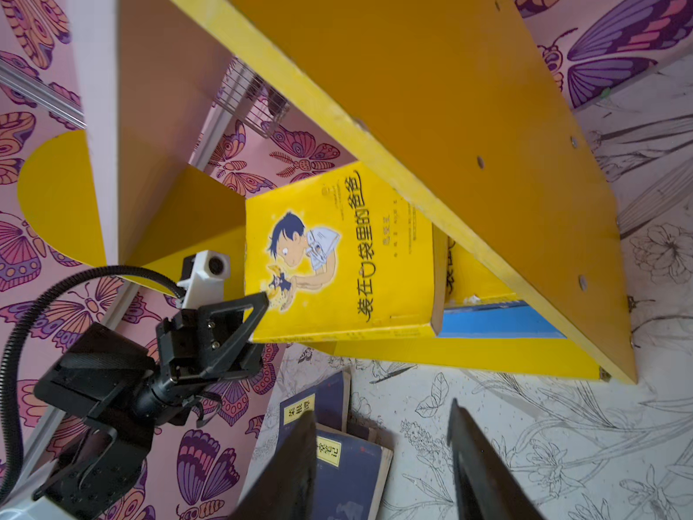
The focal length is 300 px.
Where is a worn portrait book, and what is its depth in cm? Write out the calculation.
Location: (346, 255)
Opposite edges: (342, 167), (349, 340)
Size in pixels = √((349 - 342)² + (340 - 167)²) = 173 px
True size ≈ 14.2 cm
Depth = focal length · true size / size in pixels = 300 · 14.2 / 173 = 24.6 cm
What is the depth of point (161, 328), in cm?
29.1
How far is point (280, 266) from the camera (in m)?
0.294
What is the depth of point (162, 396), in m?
0.305
